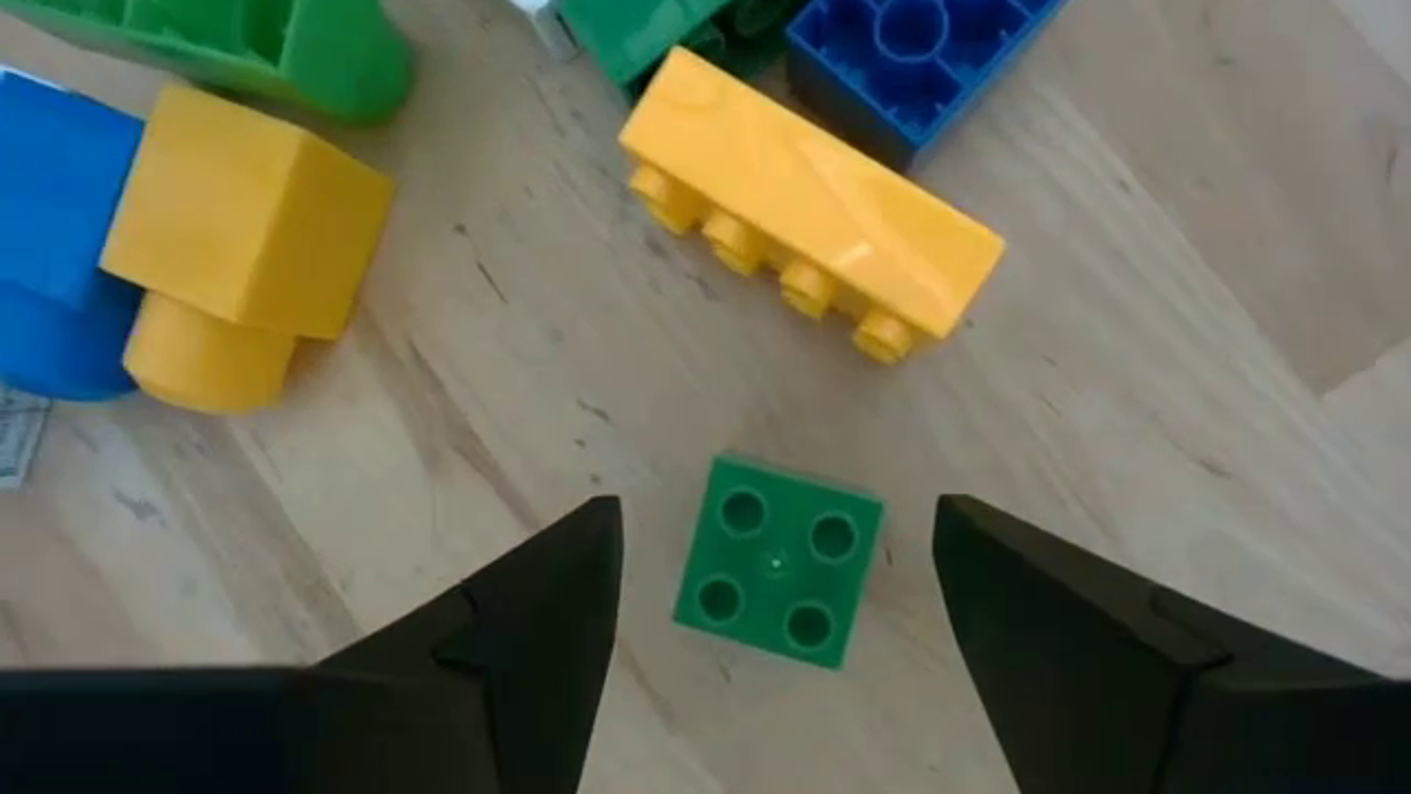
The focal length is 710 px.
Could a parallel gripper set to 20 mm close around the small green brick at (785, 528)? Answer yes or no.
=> no
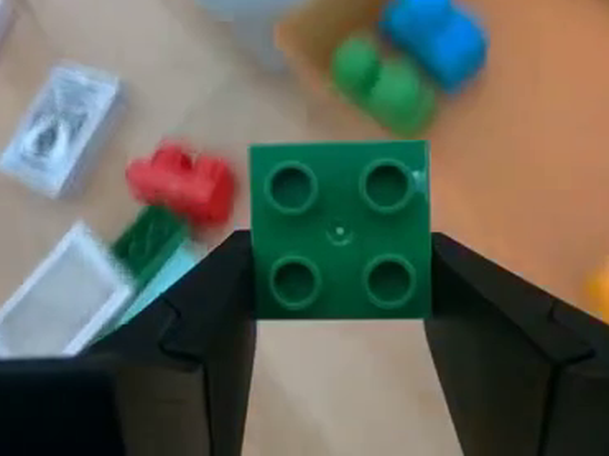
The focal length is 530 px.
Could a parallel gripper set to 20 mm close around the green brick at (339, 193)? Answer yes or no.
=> no
